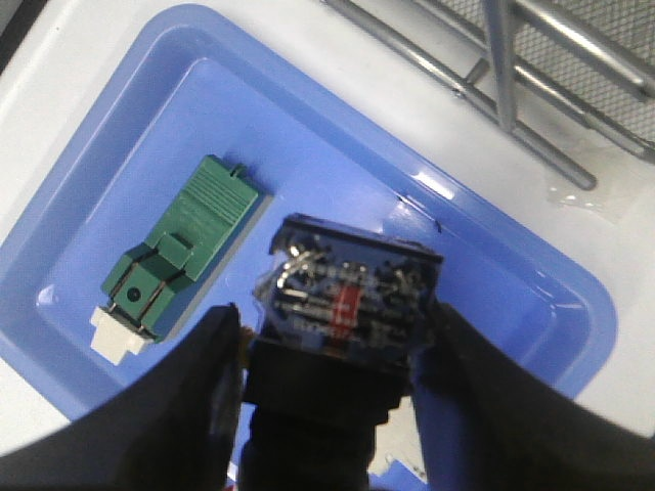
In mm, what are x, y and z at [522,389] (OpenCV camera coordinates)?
(31, 27, 81)

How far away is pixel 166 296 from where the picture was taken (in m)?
0.287

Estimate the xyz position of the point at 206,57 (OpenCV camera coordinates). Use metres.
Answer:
(-0.079, -0.107, 0.326)

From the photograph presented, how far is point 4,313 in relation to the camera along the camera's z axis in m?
0.333

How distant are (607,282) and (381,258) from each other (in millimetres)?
240

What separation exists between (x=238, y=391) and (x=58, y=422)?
31.1 centimetres

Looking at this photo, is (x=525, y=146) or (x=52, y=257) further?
(x=52, y=257)

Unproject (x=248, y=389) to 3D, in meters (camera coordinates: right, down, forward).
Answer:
(-0.017, 0.034, 0.104)

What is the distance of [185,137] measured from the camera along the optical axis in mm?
334

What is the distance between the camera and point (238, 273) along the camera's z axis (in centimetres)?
32.8

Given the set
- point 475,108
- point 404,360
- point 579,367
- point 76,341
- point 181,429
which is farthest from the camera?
point 76,341

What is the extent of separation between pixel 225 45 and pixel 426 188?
0.481ft

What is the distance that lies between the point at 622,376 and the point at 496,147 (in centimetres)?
15.0

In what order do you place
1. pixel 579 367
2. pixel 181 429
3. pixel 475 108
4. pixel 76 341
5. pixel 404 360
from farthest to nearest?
1. pixel 76 341
2. pixel 475 108
3. pixel 579 367
4. pixel 404 360
5. pixel 181 429

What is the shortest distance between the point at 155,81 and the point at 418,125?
168 mm

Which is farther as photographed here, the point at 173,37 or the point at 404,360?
the point at 173,37

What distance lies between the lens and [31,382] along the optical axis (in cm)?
32.7

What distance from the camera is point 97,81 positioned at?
0.347 metres

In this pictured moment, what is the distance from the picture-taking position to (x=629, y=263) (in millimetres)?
289

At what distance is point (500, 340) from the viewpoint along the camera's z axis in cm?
29.9

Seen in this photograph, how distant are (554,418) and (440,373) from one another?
0.029 m

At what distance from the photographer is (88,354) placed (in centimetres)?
34.6

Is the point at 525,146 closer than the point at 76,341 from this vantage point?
Yes
